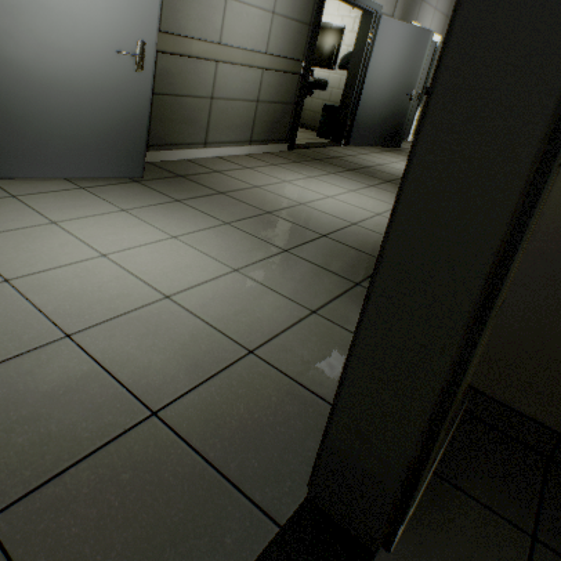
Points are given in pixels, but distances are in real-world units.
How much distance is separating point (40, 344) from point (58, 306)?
26cm

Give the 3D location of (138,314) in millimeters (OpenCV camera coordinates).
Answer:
(-609, 138, 1869)

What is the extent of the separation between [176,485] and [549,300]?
1.29 metres

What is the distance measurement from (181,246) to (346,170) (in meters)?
3.49

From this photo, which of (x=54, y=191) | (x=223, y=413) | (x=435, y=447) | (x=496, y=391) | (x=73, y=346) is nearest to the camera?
(x=435, y=447)

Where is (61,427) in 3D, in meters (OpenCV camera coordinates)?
(-0.64, 0.42, 1.30)

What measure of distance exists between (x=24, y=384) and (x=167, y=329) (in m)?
0.57

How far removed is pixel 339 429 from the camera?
3.80ft

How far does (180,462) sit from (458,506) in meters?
0.80

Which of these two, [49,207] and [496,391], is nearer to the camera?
[496,391]

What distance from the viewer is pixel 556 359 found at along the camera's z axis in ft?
5.27

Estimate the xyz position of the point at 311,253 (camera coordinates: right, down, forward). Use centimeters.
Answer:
(19, -19, 287)

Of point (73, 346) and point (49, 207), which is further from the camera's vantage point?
point (49, 207)

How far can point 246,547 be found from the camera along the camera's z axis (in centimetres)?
115

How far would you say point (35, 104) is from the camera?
2.71m

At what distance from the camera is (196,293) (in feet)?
6.96

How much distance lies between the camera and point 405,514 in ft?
3.88

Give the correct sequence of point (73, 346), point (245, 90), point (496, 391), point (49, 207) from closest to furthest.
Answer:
point (73, 346), point (496, 391), point (49, 207), point (245, 90)

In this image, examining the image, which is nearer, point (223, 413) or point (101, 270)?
point (223, 413)

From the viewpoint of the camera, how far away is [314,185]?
449 centimetres

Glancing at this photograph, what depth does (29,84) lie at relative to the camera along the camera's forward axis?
8.63 feet

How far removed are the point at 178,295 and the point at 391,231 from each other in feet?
4.44

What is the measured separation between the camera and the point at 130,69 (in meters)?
2.99
